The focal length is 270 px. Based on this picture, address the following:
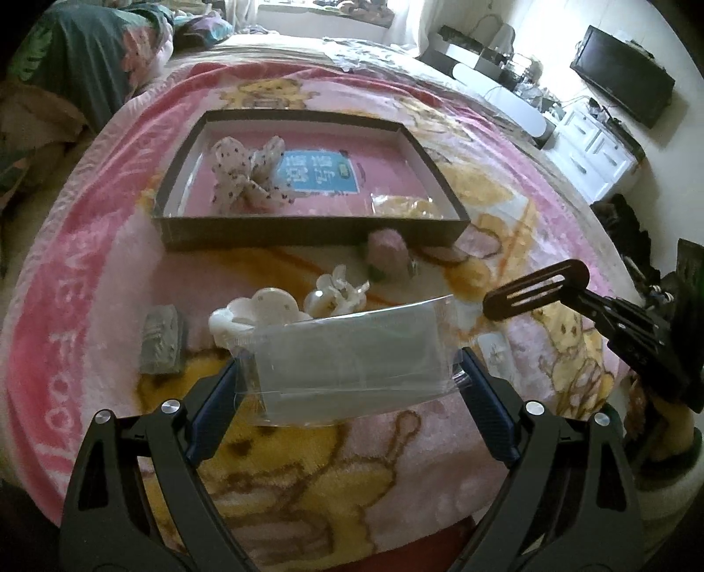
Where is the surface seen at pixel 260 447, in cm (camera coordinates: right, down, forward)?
(-5.5, 10.1, 13.5)

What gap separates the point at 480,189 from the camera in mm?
395

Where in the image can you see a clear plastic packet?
[353, 356]

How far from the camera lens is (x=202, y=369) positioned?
15.3 cm

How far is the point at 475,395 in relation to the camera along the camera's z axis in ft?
0.286

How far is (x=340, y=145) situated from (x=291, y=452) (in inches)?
14.34

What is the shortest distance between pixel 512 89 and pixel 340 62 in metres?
1.778

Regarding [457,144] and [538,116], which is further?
[538,116]

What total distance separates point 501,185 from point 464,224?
0.268m

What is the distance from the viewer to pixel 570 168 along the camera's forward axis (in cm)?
113.7

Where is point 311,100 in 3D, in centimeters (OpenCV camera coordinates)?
(-7.8, -35.5, 44.4)

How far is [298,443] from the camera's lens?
0.467 ft

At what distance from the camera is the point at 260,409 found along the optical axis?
0.094 meters

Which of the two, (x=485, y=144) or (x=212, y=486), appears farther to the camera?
(x=485, y=144)

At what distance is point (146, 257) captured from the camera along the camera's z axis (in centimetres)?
19.0

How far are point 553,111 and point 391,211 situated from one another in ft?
6.306

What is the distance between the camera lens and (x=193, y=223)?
18.4 cm
